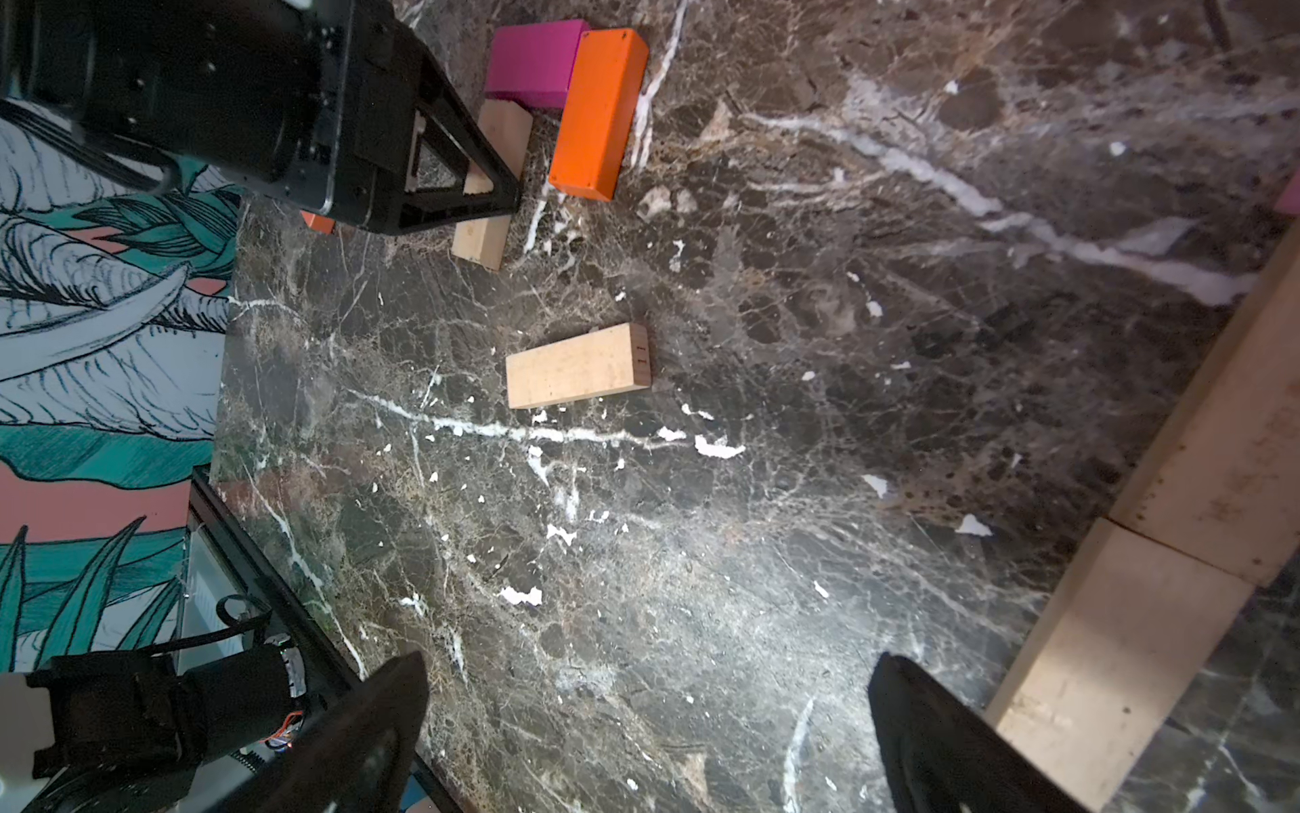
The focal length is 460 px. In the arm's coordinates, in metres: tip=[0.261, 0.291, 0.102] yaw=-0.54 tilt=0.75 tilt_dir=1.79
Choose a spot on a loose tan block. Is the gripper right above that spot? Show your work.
Loose tan block: at (576, 366)
Going straight down, the gripper lands at: (775, 575)
Gap right in the picture ≈ -0.082 m
Gap up in the picture ≈ 0.077 m
Picture right, in the arm's axes = (cos(yaw), sin(yaw)) = (cos(-0.54), sin(-0.54)) = (0.858, -0.514)
Picture up, in the arm's axes = (-sin(yaw), cos(yaw)) = (0.514, 0.858)
Move = gap right · picture right + gap up · picture up = -0.082 · (0.858, -0.514) + 0.077 · (0.514, 0.858) = (-0.031, 0.108) m
Target = tip + move = (0.261, 0.291) + (-0.031, 0.108) = (0.230, 0.399) m
Length of the move = √((-0.031)² + 0.108²) = 0.112 m
Lined up (within 0.02 m)? 0.112 ≥ 0.02, so no
